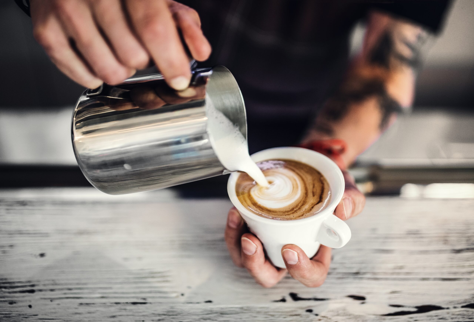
- Taking depth into account, what's the distance between the white ceramic coffee cup at 302,227 and the stainless steel milk pitcher at 153,131?
(A) 4.8 in
(B) 7.8 in
- (A)
- I'd like to know the distance between the point at 179,99 and the point at 174,231.
(A) 0.6 in
(B) 1.3 in
(C) 2.8 in
(D) 6.0 in
- (D)
- How far off is the white ceramic coffee cup at 302,227 from whoever took this picture?
(A) 4.6 in
(B) 6.9 in
(C) 10.4 in
- (C)
- From this vantage point, how far off is the stainless steel milk pitcher at 153,131?
(A) 5.9 in
(B) 9.1 in
(C) 14.1 in
(D) 3.8 in
- (B)
- Can you tell how much farther the camera is from the point at 174,231 than from the point at 179,99?
(A) 1.3 in
(B) 2.4 in
(C) 7.8 in
(D) 4.3 in
- (D)
- how far away is the point at 25,240 from the camera in this shot
(A) 19.7 in
(B) 8.9 in
(C) 13.2 in
- (C)
